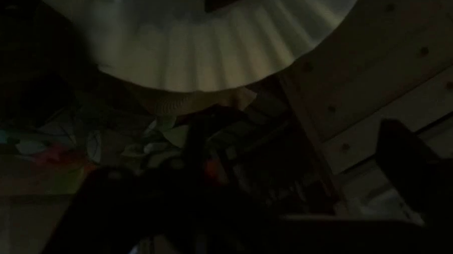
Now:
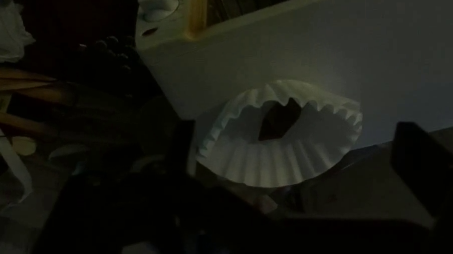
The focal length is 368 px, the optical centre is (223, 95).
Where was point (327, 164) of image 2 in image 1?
[332, 22]
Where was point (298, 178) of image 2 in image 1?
[287, 59]
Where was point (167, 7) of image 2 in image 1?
out of view
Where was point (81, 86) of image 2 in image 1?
out of view
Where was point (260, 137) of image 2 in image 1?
[208, 7]
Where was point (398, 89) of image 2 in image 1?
out of view
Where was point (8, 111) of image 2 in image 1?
out of view
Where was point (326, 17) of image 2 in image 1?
out of view
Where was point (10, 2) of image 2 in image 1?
out of view
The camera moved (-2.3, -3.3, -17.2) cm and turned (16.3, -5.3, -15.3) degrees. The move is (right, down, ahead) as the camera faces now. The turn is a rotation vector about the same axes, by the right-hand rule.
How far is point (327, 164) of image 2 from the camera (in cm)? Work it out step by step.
In image 1: (332, 22)
Lens distortion: small
With the camera's turn undone = (332, 22) rotated by (-16.3, 5.3, 15.3) degrees = (371, 163)
Shift in x = 371 − 327 = 44 px
Pixels from centre = 371 − 223 = 148 px
Depth = (focal length × move right − pixels from centre × move ahead) / shift = (368 × (-2.3) − 148 × (-17.2)) / 44 = (-846.4 − (-2545.6)) / 44 = 1699.2 / 44 = 38.6 cm
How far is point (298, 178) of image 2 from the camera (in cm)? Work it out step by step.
In image 1: (287, 59)
Lens distortion: small
With the camera's turn undone = (287, 59) rotated by (-16.3, 5.3, 15.3) degrees = (317, 188)
Shift in x = 317 − 298 = 19 px
Pixels from centre = 317 − 223 = 94 px
Depth = (focal length × move right − pixels from centre × move ahead) / shift = (368 × (-2.3) − 94 × (-17.2)) / 19 = (-846.4 − (-1616.8)) / 19 = 770.4 / 19 = 40.5 cm
